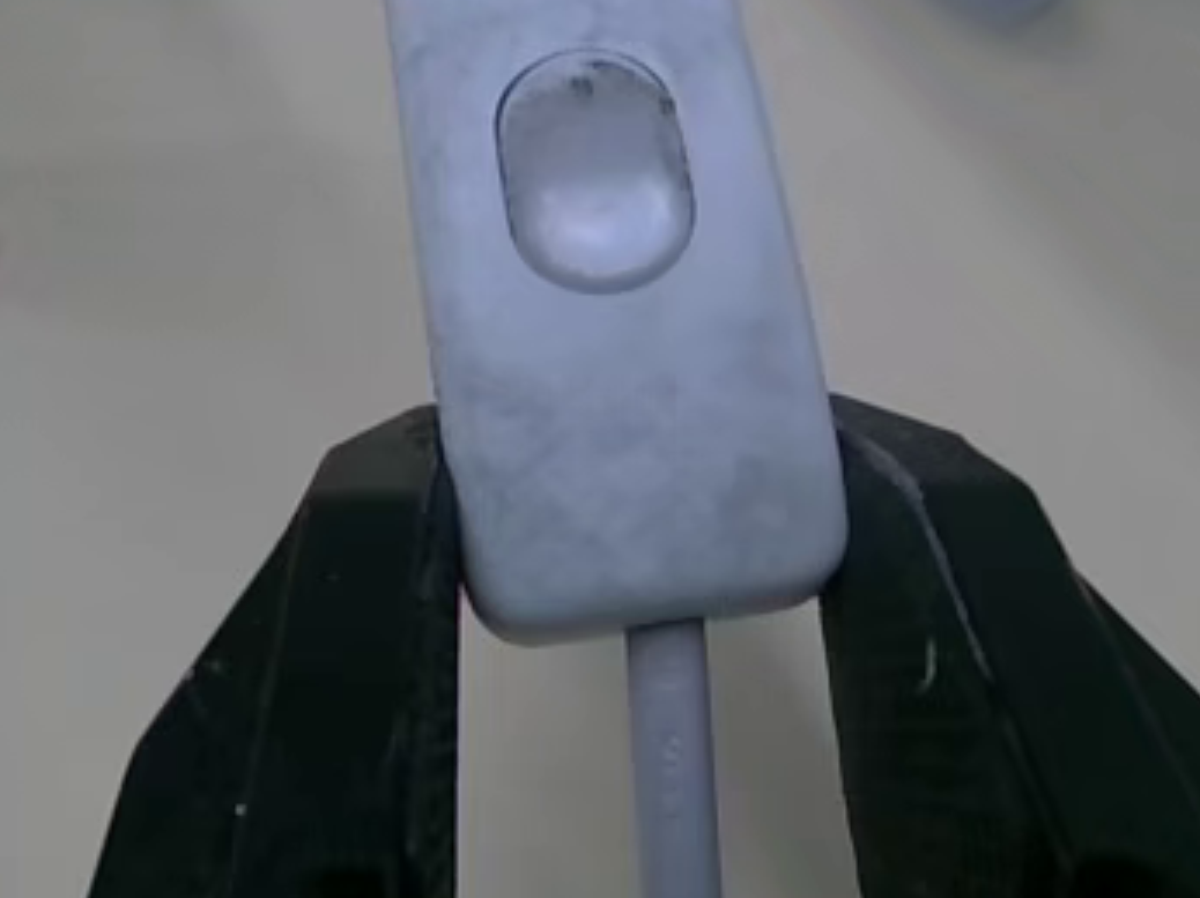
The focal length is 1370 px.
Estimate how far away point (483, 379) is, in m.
0.085
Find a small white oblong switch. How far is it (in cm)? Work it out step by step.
Pixel: (598, 223)
Opposite edges: (505, 187), (683, 157)
Apparent span = √((683 − 505)² + (187 − 157)²) = 181 px
Real span ≈ 1.2 cm
Depth = focal length × real span / apparent span = 1370 × 1.2 / 181 = 9.1 cm
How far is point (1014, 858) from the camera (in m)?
0.061
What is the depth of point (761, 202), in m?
0.088
